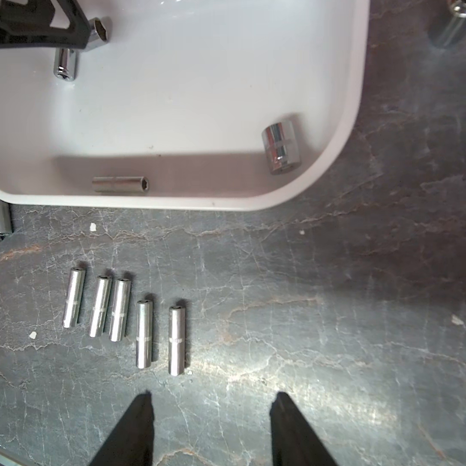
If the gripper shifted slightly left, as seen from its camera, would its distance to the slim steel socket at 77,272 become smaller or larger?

smaller

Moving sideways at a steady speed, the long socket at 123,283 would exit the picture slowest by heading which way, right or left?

right

